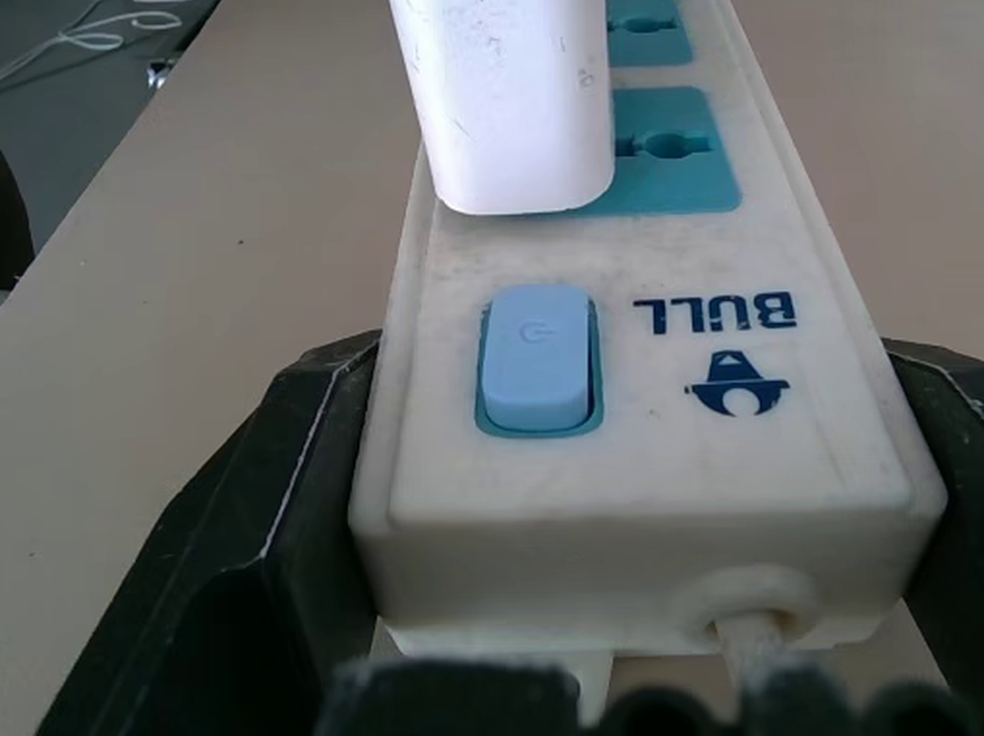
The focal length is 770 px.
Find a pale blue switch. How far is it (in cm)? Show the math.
Location: (536, 342)
Opposite edges: (484, 358), (588, 358)
Apparent size = 588 - 484 = 104 px
Real size ≈ 1.1 cm
Depth = focal length * real size / apparent size = 770 * 1.1 / 104 = 8.1 cm
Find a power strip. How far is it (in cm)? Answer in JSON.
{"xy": [743, 468], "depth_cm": 7.1}
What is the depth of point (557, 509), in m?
0.069
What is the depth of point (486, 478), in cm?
7.1
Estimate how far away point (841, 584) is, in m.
0.074
